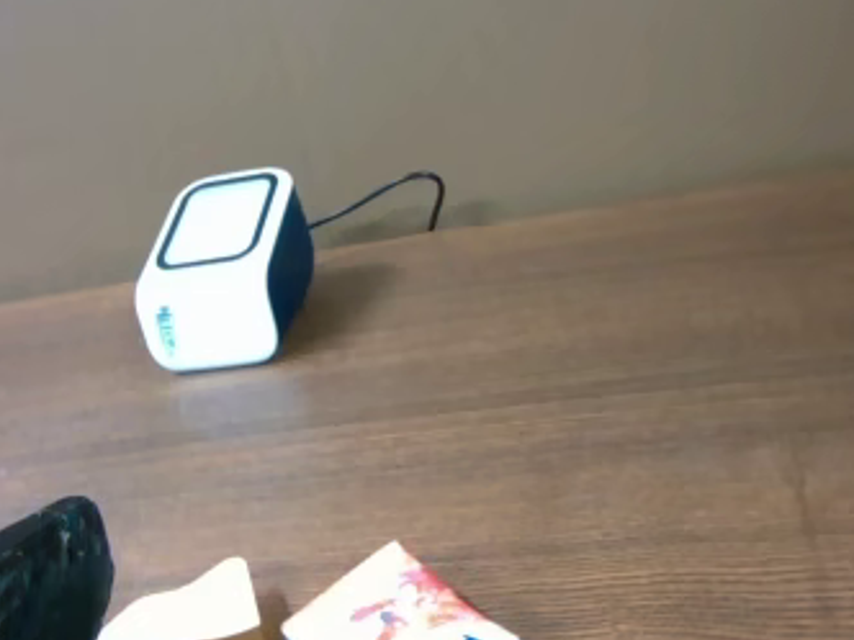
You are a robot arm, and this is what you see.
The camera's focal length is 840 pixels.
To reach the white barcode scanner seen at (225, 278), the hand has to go left.
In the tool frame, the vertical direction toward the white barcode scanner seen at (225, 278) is down.
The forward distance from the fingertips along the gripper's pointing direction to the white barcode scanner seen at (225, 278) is 37 cm.
